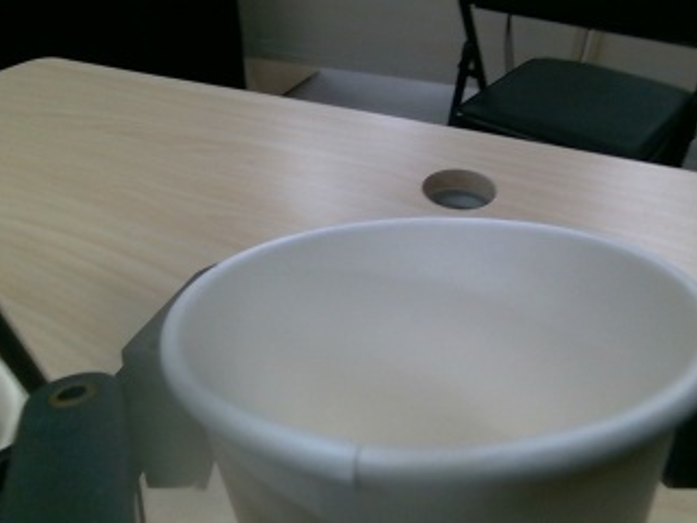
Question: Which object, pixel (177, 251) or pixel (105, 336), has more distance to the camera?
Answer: Pixel (177, 251).

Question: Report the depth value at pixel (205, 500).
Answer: 17.5cm.

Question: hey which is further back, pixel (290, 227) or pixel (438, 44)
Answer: Pixel (438, 44).

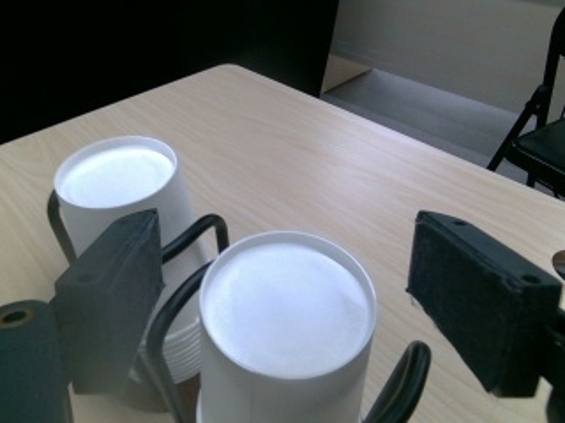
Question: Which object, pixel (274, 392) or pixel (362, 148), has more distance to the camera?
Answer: Pixel (362, 148).

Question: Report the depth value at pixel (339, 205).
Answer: 38.4cm.

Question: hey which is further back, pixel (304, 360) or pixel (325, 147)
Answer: Pixel (325, 147).

